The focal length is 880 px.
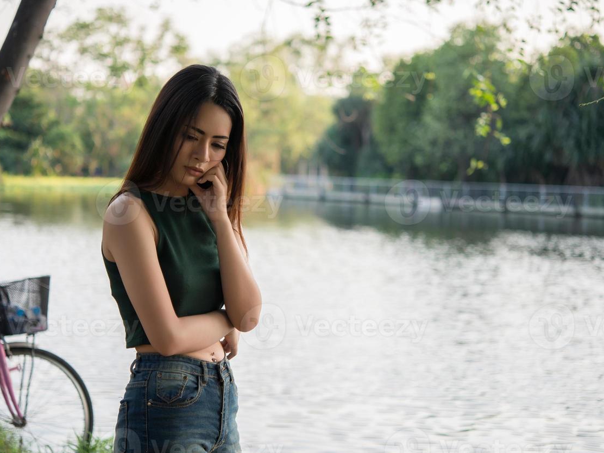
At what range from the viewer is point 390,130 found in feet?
177

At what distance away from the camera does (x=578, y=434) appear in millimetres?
6066

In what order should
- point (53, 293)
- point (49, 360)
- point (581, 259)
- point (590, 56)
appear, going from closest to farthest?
1. point (49, 360)
2. point (53, 293)
3. point (581, 259)
4. point (590, 56)

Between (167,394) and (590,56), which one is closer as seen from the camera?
(167,394)

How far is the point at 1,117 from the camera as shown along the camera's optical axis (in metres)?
4.70

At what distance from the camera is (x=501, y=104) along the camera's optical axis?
6196 mm

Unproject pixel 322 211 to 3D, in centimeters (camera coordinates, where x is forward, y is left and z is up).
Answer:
(3744, -88, 63)

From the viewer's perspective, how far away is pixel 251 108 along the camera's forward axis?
58.0 meters

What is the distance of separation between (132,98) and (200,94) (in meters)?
46.6

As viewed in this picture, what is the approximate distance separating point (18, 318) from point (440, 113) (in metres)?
41.9

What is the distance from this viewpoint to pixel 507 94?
40.9 m

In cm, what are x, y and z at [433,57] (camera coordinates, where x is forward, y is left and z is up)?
(4716, -703, 901)

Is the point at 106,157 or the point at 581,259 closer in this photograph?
the point at 581,259

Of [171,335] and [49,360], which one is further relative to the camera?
[49,360]

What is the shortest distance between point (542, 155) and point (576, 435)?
33981 millimetres

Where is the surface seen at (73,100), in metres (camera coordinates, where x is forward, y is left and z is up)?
(48.92, 12.69, 6.97)

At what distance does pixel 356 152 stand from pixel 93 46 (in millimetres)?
45289

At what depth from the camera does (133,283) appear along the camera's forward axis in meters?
1.90

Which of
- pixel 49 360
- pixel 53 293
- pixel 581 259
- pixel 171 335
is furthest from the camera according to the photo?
pixel 581 259

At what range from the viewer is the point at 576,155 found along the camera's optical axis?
117ft

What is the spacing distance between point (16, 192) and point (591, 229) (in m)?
26.8

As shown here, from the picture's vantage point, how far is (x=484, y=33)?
6.69 m

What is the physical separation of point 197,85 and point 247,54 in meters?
55.5
